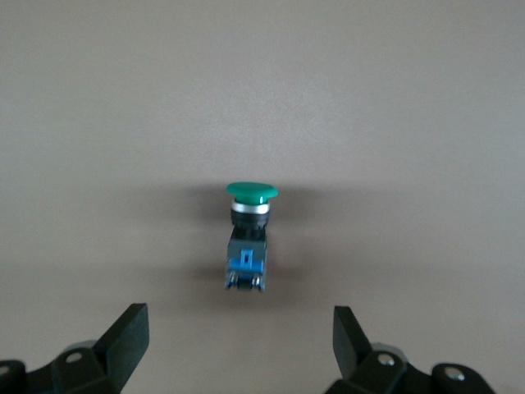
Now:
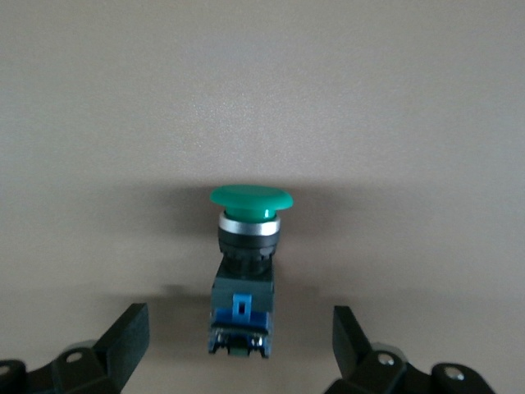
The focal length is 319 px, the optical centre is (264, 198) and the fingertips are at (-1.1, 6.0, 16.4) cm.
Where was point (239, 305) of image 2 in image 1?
[244, 257]
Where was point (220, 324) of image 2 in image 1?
[233, 269]
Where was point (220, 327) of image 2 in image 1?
[233, 271]
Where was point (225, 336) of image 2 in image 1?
[236, 278]
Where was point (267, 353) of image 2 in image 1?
[262, 288]
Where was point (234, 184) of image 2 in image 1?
[239, 182]
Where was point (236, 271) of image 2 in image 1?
[242, 236]
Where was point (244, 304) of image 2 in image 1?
[248, 256]
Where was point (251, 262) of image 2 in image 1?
[252, 230]
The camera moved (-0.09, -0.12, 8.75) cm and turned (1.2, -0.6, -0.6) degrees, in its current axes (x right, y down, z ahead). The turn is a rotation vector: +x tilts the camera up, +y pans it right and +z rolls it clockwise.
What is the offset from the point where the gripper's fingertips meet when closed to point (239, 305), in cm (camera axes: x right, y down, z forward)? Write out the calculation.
Match in image 1: (244, 257)
Lens distortion: small
Without the rotation = (244, 257) rotated by (-1.2, 0.6, 0.6) degrees = (247, 264)
Disparity in y = 264 - 305 = -41 px
Pixels from centre = 264 - 198 = 66 px
Depth = (focal length · move down - pixels from centre · move ahead) / disparity = (319 · (-0.12) - 66 · 8.75) / (-41) = (-38.28 - 577.5) / (-41) = -615.78 / (-41) = 15.0 cm
Right of the camera = (x - centre x) · depth / focal length = (239 - 264) · 15.0 / 319 = -1.2 cm
Down from the camera = (y - centre y) · depth / focal length = (305 - 198) · 15.0 / 319 = 5.0 cm
Offset = (right, down, depth) - fingertips = (-1.2, 5.0, 15.0) - (-1.1, 6.0, 16.4) = (-0.1, -1.0, -1.4) cm
If I closed now, would that point be between the fingertips? maybe
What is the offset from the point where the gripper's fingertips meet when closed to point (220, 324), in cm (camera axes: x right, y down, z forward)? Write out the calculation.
Match in image 1: (233, 269)
Lens distortion: small
Without the rotation = (233, 269) rotated by (-1.2, 0.6, 0.6) degrees = (235, 276)
Disparity in y = 276 - 324 = -48 px
Pixels from centre = 276 - 198 = 78 px
Depth = (focal length · move down - pixels from centre · move ahead) / disparity = (319 · (-0.12) - 78 · 8.75) / (-48) = (-38.28 - 682.5) / (-48) = -720.78 / (-48) = 15.0 cm
Right of the camera = (x - centre x) · depth / focal length = (220 - 264) · 15.0 / 319 = -2.1 cm
Down from the camera = (y - centre y) · depth / focal length = (324 - 198) · 15.0 / 319 = 5.9 cm
Offset = (right, down, depth) - fingertips = (-2.1, 5.9, 15.0) - (-1.1, 6.0, 16.4) = (-1.0, -0.1, -1.4) cm
If I closed now, would that point be between the fingertips? yes
